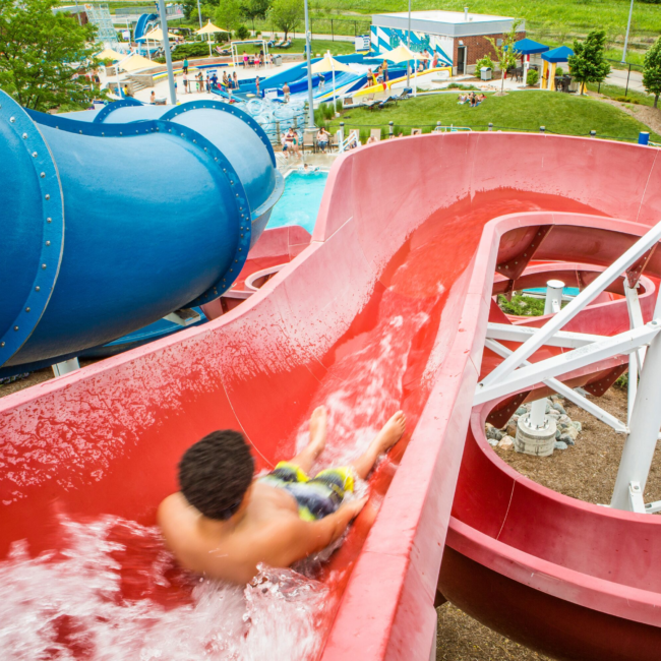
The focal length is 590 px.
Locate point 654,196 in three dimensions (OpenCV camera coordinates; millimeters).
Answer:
(3942, -1627, 7145)

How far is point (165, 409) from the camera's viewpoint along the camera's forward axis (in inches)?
128

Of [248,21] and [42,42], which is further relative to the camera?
[248,21]

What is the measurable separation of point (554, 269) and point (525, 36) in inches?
1312

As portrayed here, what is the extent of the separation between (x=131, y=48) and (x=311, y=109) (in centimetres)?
3396

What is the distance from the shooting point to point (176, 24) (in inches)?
2392

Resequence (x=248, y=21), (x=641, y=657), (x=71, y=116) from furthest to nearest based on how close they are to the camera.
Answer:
1. (x=248, y=21)
2. (x=71, y=116)
3. (x=641, y=657)

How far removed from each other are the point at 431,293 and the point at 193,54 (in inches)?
1853

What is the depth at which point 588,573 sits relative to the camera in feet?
13.5

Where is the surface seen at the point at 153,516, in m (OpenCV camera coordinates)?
(-0.85, 0.89, 2.83)

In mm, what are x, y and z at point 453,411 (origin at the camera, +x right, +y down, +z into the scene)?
(562, 371, 2693)

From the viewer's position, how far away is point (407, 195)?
706 cm

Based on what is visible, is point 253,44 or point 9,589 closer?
point 9,589

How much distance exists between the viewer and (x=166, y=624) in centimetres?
221

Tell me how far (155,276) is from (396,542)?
9.60 feet

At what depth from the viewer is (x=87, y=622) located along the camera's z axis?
6.94 feet

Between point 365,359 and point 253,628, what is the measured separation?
2.59 m

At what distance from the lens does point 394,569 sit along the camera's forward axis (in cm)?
182

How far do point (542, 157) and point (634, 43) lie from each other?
35.3m

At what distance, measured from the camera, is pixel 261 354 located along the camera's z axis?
400cm

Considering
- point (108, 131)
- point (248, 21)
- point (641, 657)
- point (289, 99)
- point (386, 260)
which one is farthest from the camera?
point (248, 21)

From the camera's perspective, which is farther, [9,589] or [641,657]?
[641,657]

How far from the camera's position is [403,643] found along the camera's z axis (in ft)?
5.43
